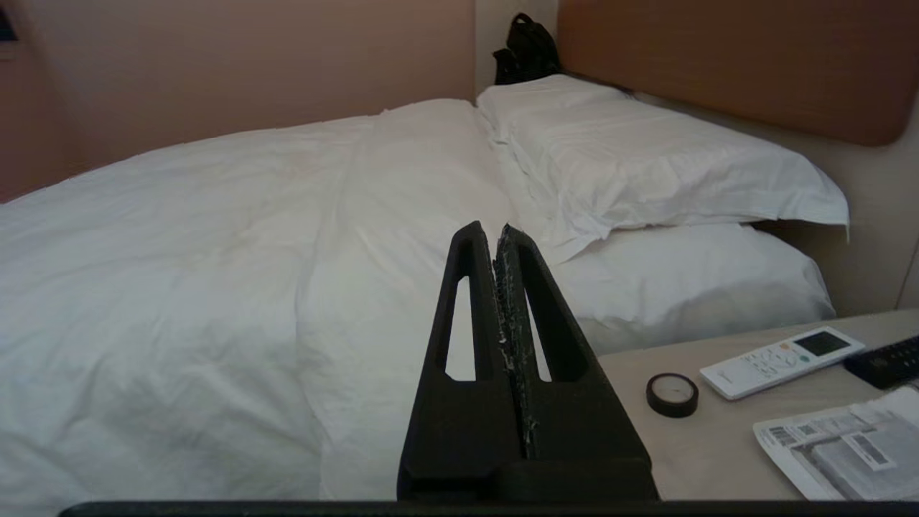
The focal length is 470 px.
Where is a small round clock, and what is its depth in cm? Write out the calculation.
Pixel: (672, 394)
Edge pixels: (646, 395), (698, 395)
Size in pixels = 698 - 646 = 52 px
Physical size ≈ 5.5 cm
Distance = focal length × physical size / size in pixels = 470 × 5.5 / 52 = 49.7 cm
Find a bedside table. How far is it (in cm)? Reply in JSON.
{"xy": [717, 445], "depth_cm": 47.7}
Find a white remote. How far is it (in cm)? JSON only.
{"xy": [780, 361], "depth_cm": 54.2}
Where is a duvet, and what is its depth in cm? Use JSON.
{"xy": [215, 236], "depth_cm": 90.2}
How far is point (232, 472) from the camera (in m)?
0.66
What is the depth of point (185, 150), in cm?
188.2
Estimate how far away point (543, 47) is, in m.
2.17
